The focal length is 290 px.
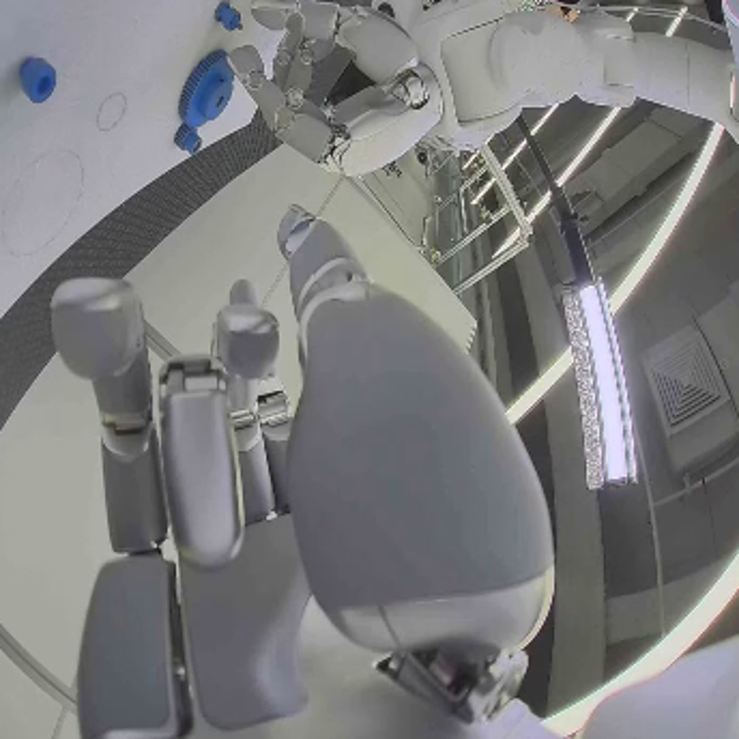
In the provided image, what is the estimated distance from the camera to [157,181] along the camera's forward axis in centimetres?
21.9

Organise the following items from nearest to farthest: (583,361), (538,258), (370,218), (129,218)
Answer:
(129,218)
(583,361)
(370,218)
(538,258)

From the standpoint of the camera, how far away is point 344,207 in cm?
105.0

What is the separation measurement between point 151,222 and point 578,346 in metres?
0.79

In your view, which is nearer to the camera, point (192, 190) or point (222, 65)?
point (222, 65)

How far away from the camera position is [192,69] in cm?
14.6

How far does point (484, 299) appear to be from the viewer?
2.42 m

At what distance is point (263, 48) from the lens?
0.21 meters

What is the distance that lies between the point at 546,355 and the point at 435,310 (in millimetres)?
1338

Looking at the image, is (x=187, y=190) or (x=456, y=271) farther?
(x=456, y=271)

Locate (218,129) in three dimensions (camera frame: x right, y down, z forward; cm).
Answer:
(-17.3, -22.6, 26.2)

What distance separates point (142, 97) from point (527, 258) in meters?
2.85

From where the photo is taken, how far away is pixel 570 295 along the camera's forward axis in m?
0.59

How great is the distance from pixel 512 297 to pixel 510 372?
0.57 metres

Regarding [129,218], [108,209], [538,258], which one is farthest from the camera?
[538,258]

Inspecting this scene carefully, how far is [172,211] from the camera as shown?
12.00 inches

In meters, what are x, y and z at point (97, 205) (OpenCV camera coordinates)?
(-0.209, -0.100, 0.145)

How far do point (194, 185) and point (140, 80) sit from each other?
0.773ft

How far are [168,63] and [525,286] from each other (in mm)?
2705

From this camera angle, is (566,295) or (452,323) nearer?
(566,295)

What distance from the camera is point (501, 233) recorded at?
2.52 meters

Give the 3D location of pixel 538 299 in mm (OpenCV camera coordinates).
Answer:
(1428, -436, 2211)

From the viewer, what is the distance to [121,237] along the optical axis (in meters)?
0.22
